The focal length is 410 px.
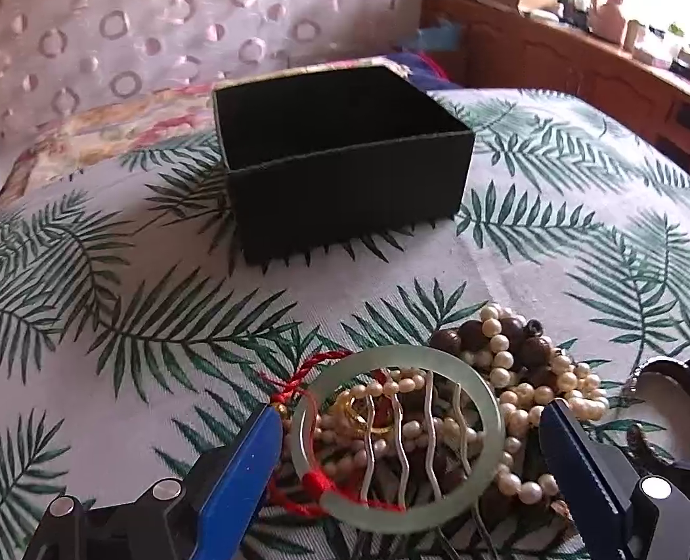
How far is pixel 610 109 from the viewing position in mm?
1100

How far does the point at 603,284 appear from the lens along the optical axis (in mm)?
195

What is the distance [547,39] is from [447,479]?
5.513 feet

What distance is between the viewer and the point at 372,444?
0.423ft

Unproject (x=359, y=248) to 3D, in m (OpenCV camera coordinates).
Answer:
(0.008, -0.017, 0.217)

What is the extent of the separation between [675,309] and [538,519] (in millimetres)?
159

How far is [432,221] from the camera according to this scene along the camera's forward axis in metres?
0.23

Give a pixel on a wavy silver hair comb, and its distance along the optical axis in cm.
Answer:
(432, 446), 12.5 cm

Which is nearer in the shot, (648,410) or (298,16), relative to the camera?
(648,410)

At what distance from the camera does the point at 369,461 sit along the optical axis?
12.4 centimetres

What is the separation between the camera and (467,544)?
0.371ft

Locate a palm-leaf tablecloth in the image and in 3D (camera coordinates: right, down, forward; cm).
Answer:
[84,282], at (-15.9, -0.1, 20.8)

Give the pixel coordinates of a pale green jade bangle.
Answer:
[307, 465]

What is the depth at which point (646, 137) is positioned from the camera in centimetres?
99.7

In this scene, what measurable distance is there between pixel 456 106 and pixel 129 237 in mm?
309

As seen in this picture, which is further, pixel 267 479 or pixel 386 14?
pixel 386 14

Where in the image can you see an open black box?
(340, 151)

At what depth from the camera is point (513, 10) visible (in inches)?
52.68

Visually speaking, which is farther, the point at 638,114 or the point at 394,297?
the point at 638,114

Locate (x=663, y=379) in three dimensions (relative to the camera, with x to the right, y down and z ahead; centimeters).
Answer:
(15.6, 4.9, 15.0)

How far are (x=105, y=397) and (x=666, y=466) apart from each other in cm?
24.1
